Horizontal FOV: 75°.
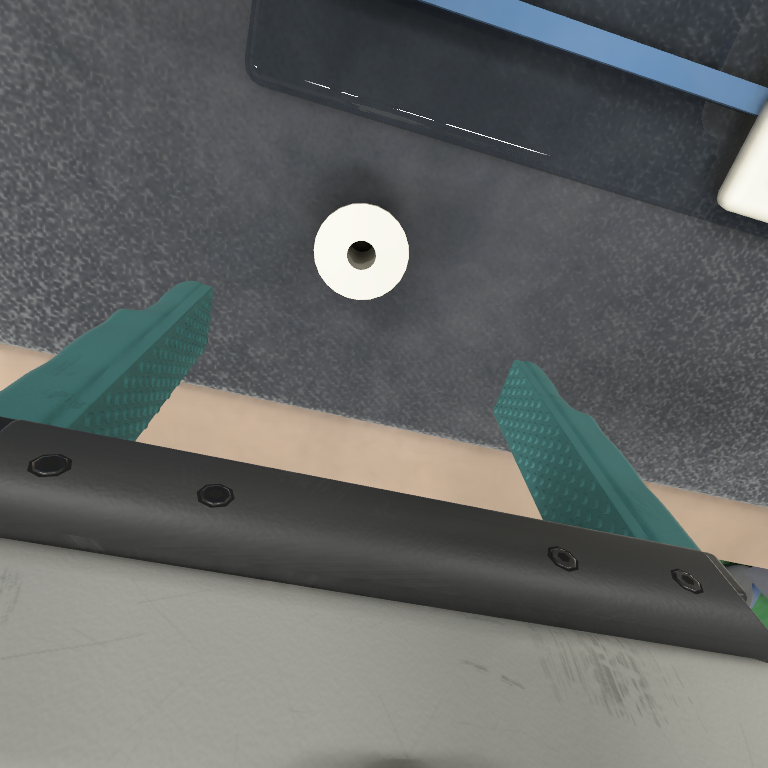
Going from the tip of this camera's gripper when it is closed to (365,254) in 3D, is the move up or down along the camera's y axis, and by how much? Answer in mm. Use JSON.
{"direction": "up", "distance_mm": 90}

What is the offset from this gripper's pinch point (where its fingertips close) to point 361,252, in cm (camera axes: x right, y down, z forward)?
(-1.0, -9.3, 21.4)

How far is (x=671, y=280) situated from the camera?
41.9 cm

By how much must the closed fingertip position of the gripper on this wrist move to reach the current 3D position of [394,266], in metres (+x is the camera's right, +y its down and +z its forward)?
(0.015, -0.071, 0.165)

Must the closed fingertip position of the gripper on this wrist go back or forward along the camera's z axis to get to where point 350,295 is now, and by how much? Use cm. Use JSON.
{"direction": "forward", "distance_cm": 17.4}

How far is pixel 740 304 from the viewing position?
0.430 m

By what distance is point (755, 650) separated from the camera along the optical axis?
0.068 metres

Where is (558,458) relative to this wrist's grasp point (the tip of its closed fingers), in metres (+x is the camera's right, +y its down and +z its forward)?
(0.057, 0.032, -0.046)

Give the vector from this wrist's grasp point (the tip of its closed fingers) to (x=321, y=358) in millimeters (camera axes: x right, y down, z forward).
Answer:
(-47, -11, 256)

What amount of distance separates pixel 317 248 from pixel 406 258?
6.2 cm

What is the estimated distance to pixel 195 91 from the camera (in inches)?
13.72

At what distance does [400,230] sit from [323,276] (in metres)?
0.062

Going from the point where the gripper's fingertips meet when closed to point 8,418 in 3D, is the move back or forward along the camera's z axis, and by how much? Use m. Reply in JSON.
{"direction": "back", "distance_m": 0.102}

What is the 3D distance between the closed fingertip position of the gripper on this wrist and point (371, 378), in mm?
266

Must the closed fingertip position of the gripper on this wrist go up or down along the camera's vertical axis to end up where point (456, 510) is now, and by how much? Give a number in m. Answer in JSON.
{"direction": "down", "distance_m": 0.031}

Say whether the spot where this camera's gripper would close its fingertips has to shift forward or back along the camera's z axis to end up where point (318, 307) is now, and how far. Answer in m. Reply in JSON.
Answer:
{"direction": "forward", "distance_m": 0.235}

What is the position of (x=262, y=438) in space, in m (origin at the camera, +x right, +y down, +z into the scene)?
(-0.125, 0.056, 0.516)

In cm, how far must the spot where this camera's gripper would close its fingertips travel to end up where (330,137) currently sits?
24.7

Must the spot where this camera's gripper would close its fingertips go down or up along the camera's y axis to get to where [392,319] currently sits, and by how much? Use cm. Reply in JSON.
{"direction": "up", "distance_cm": 4.4}

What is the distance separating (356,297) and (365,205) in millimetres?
63
